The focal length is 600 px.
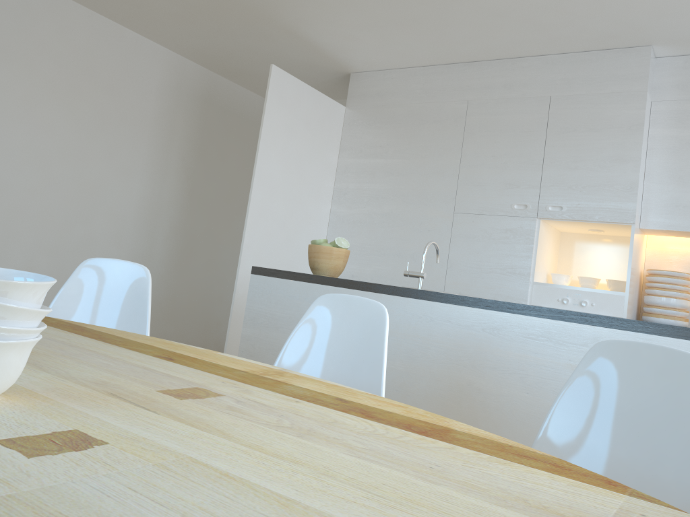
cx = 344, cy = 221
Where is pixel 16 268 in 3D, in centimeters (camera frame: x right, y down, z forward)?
(-231, 34, 419)

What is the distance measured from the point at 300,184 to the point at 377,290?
7.27ft

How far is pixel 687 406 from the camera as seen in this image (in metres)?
1.16

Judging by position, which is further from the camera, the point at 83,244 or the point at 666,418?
the point at 83,244

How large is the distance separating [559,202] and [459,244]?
747 mm

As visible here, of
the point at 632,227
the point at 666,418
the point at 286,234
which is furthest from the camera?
the point at 286,234

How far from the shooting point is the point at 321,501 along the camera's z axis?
57cm

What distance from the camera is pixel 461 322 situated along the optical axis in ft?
7.55

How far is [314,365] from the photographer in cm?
175

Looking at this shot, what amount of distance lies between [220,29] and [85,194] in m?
1.64

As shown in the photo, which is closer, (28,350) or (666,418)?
(28,350)

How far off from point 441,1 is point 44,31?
280 cm

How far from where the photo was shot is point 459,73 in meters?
4.51

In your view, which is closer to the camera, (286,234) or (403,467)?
(403,467)

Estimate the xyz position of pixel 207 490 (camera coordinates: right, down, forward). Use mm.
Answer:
(-128, 250, 552)

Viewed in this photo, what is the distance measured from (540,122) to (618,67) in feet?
1.91

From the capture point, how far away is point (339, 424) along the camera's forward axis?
2.89ft

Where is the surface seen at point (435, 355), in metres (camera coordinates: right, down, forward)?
(0.35, 0.53, 2.33)

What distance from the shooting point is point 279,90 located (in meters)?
4.34

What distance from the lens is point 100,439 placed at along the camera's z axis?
0.65 meters

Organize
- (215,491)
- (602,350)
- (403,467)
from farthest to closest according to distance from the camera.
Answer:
(602,350) → (403,467) → (215,491)

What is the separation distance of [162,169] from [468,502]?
4.93m

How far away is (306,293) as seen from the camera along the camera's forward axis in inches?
107
